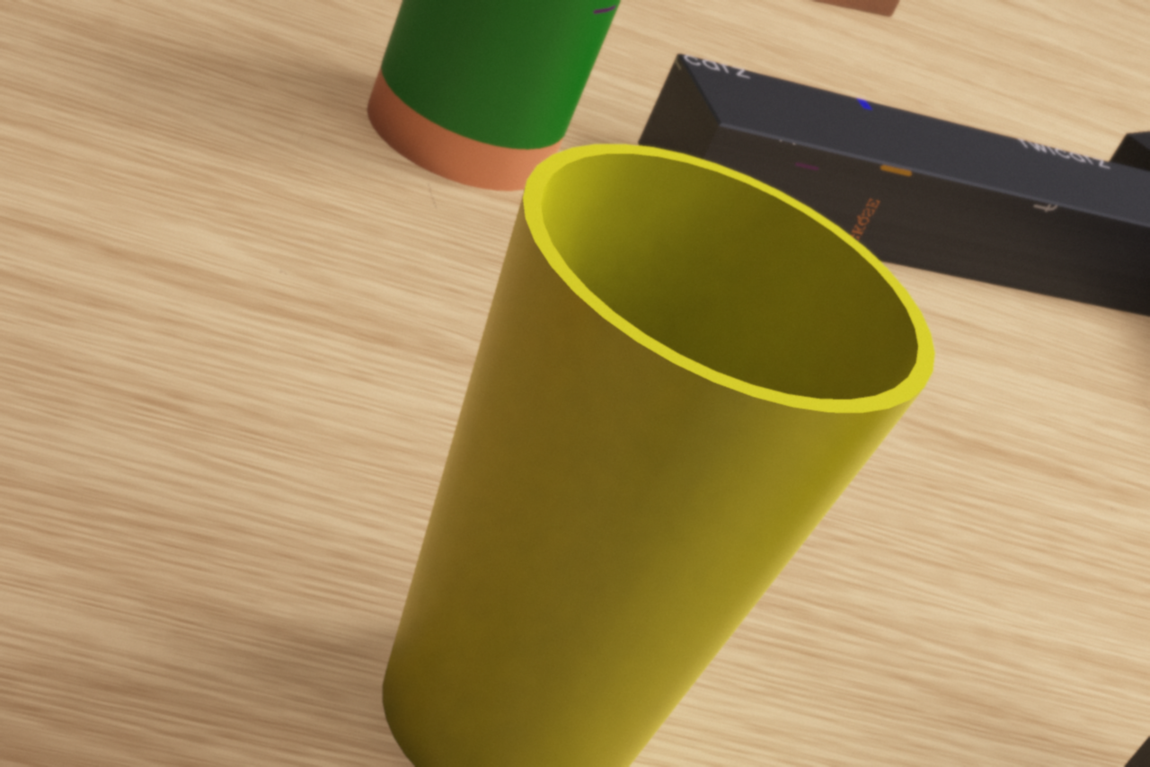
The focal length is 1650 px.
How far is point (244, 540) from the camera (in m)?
0.338
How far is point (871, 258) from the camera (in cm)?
28.9
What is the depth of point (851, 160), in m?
0.527
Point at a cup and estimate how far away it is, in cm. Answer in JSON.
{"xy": [638, 453], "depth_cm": 24.7}
